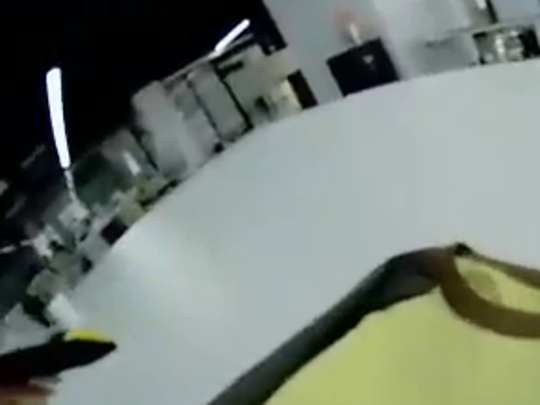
Question: am i right that the surface at (375, 259) is further from camera than the surface at (136, 123)
Answer: no

Question: am i right that the surface at (437, 404) is further from camera than the surface at (368, 49)
Answer: no

Question: am i right that the surface at (537, 156) is further from camera than the surface at (412, 305)
Answer: yes

Question: The surface at (136, 123) to the surface at (537, 156), how far in centimetres?
Answer: 604.3

Question: what's the real distance the surface at (119, 223) to the surface at (368, 49)
[centimetres]
Answer: 376.2

